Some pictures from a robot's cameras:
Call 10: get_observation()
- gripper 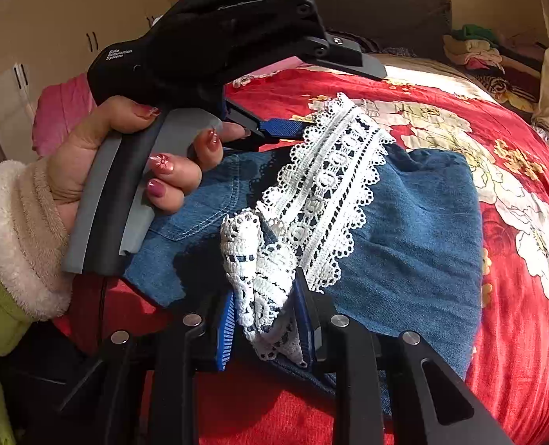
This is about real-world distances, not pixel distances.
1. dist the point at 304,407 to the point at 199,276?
Best guess: 4.1 inches.
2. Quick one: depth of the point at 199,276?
Approximately 5.9 inches.
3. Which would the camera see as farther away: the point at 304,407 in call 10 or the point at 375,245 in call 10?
The point at 375,245 in call 10 is the more distant one.
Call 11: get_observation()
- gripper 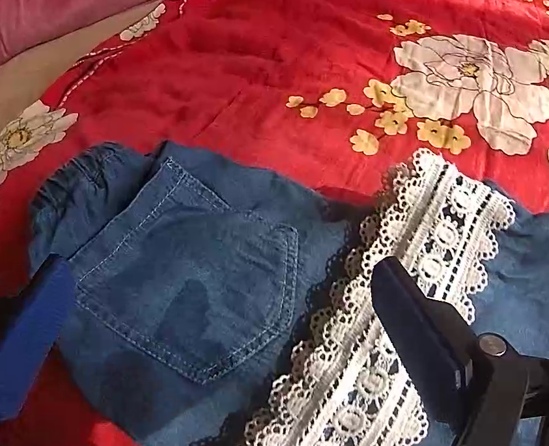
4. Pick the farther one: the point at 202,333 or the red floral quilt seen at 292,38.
Farther: the red floral quilt seen at 292,38
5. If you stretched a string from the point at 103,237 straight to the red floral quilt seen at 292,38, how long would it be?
Approximately 10.8 inches.
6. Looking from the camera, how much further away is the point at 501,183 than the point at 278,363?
Around 2.2 inches, I think.
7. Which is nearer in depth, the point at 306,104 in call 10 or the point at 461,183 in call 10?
The point at 461,183 in call 10 sits closer.
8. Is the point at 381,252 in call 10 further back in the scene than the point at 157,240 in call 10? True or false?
false
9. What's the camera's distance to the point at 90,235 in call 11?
Its depth is about 8.1 inches.
